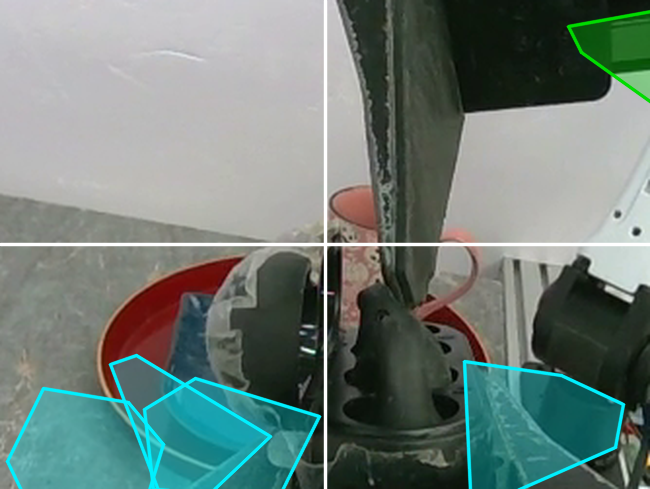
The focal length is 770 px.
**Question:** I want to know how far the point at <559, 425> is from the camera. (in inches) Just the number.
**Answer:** 20.3

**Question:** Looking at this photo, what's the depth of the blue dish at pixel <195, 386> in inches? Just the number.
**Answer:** 21.1

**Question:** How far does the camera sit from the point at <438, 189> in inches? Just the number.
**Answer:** 6.3

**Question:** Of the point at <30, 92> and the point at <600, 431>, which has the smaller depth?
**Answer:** point at <600, 431>

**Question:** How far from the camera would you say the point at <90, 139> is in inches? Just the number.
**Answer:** 33.4

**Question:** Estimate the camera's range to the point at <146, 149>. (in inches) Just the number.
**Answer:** 33.1

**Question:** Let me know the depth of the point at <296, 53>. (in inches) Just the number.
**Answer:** 30.3

